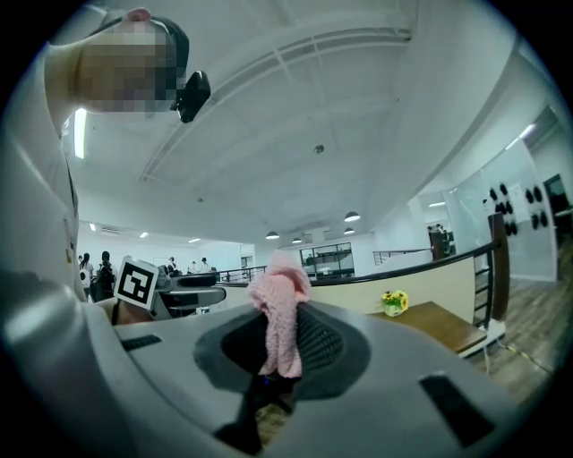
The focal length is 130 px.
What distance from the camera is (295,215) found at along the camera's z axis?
5827mm

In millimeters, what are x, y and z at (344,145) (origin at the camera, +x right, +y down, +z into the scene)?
(1320, -1979, 2688)

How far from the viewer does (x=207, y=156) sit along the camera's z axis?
249.2cm

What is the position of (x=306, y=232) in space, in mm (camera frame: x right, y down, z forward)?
(1048, 67, 7179)

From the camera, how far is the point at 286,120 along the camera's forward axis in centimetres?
206.7

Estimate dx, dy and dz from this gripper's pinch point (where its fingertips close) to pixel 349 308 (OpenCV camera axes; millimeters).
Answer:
(500, 557, 822)

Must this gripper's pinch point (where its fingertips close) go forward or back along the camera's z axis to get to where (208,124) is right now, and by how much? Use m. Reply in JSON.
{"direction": "forward", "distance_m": 1.708}

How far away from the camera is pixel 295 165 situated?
128.44 inches

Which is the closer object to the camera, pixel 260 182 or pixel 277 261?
pixel 277 261

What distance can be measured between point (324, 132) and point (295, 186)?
6.183 ft

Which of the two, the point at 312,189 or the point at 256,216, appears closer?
the point at 312,189

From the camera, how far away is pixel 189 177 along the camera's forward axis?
9.684 feet

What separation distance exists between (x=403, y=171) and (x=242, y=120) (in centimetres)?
333.9

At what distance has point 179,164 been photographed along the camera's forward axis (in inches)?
96.09

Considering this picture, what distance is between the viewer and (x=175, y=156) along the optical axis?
2182 mm

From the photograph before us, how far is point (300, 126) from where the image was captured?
221.7cm

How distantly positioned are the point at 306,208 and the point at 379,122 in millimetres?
3811

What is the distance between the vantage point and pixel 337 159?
312.0cm

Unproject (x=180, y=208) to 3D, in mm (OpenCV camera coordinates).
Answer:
(-2918, -605, 3127)

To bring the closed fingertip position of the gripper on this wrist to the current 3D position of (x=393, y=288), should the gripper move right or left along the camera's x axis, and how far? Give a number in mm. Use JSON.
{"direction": "right", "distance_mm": 810}

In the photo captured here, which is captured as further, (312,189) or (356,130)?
(312,189)

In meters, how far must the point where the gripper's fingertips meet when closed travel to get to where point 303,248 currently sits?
7.566

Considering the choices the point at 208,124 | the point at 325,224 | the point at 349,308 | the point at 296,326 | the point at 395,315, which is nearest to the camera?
the point at 296,326

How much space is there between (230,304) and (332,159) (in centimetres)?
366.0

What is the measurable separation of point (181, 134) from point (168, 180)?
5.721 ft

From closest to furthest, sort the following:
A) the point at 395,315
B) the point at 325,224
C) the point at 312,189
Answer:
the point at 395,315 → the point at 312,189 → the point at 325,224

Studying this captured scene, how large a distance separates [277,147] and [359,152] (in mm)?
2029
